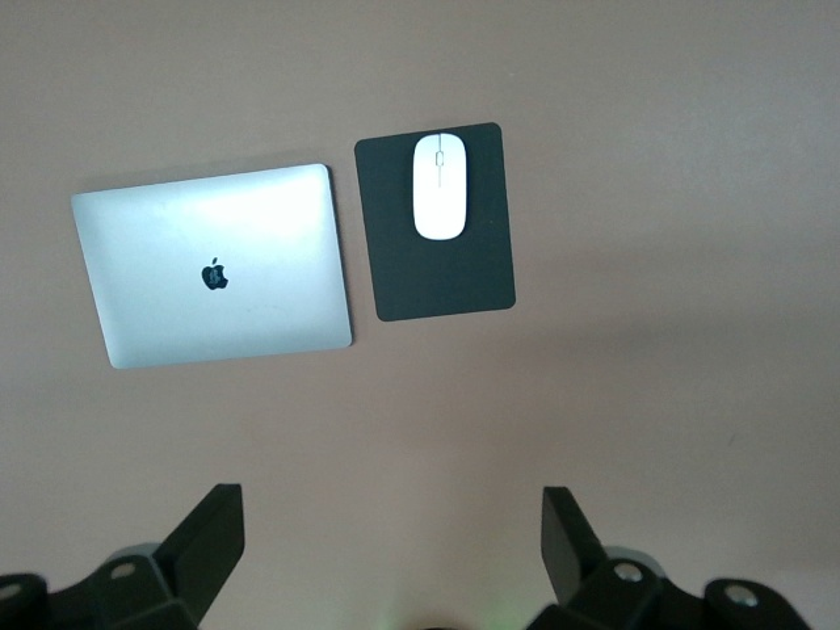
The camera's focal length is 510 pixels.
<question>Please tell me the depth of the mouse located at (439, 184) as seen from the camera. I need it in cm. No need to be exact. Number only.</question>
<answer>55</answer>
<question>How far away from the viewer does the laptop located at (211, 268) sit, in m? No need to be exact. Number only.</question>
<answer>0.59</answer>
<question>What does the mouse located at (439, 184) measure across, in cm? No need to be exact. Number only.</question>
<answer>6</answer>
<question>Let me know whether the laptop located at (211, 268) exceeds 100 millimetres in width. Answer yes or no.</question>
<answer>yes</answer>
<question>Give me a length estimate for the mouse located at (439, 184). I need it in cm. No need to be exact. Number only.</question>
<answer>11</answer>
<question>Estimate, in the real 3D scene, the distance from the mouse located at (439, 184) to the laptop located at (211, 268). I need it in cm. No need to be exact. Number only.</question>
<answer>28</answer>
